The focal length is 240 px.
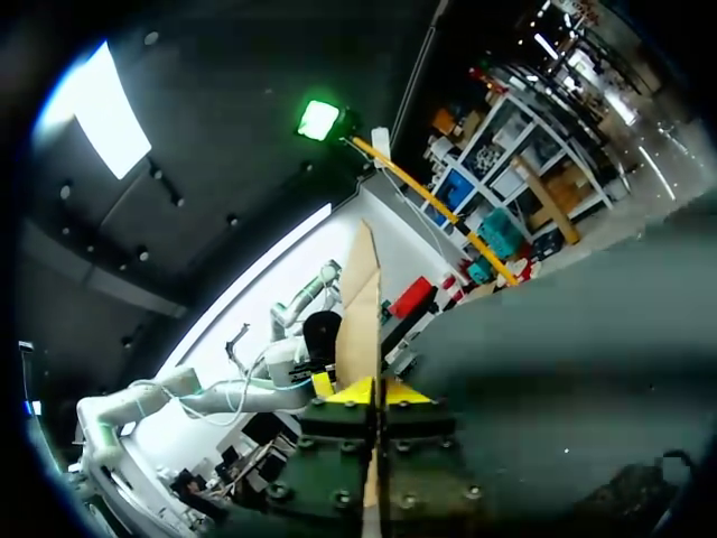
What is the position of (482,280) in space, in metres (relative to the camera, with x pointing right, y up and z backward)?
(1.374, 0.087, -2.788)

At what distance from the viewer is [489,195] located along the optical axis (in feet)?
7.87

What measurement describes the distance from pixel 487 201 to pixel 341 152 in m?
2.38

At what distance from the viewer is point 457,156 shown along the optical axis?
235.8 cm

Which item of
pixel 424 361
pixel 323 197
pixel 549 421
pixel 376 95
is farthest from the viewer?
pixel 323 197

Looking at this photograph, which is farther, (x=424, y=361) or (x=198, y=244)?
(x=198, y=244)

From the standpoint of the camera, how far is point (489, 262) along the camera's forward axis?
8.788 feet

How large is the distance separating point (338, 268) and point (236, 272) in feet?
7.80

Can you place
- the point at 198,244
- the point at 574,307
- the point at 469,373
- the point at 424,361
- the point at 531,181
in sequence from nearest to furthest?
the point at 574,307 < the point at 469,373 < the point at 424,361 < the point at 531,181 < the point at 198,244

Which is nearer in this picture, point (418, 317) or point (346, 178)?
point (418, 317)

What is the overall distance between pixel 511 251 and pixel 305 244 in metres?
2.85

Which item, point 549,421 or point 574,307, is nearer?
point 549,421

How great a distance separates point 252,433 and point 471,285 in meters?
3.39

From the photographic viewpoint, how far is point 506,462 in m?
0.14

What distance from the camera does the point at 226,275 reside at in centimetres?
305.1

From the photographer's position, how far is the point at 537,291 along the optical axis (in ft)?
1.10

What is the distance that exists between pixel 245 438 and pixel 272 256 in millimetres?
2512

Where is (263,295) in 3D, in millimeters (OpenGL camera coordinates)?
(-1604, -112, -3127)

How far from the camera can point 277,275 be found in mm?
3250

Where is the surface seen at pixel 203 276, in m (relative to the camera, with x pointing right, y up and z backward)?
(-2.688, 0.178, -2.963)

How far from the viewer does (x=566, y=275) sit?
0.924 ft

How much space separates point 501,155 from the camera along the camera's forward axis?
1927 millimetres

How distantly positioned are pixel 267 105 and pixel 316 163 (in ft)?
4.77
